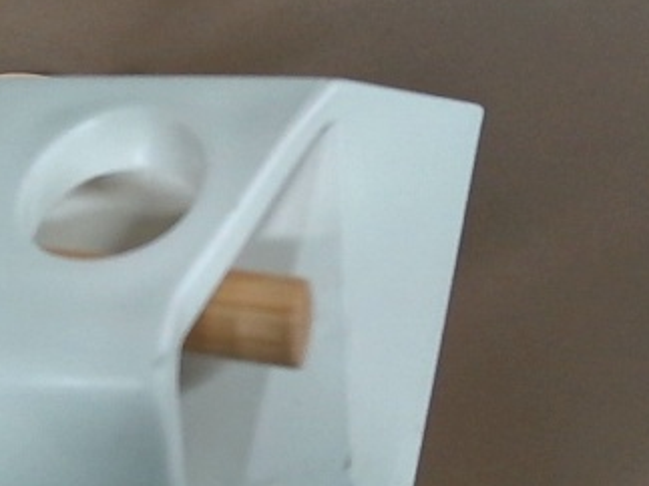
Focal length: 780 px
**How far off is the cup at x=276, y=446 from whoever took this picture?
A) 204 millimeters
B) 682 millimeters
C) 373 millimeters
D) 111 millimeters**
D)

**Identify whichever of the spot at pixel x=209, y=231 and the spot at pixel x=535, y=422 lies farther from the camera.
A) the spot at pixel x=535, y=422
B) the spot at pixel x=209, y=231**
A)

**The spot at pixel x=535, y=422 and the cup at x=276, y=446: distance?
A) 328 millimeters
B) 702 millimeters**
A)

